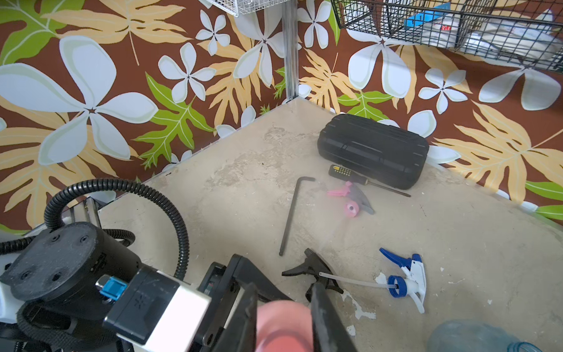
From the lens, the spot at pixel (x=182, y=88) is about 22.7 in away.
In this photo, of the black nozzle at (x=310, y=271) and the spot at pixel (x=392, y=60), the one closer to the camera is the black nozzle at (x=310, y=271).
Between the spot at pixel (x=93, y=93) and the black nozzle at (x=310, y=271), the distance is 22.6 in.
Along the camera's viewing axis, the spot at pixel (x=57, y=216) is 6.7 in out.
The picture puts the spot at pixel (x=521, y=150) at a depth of 16.6 in.
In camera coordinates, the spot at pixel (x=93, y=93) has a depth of 18.0 in.
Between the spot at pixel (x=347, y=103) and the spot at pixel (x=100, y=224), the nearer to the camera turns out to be the spot at pixel (x=100, y=224).
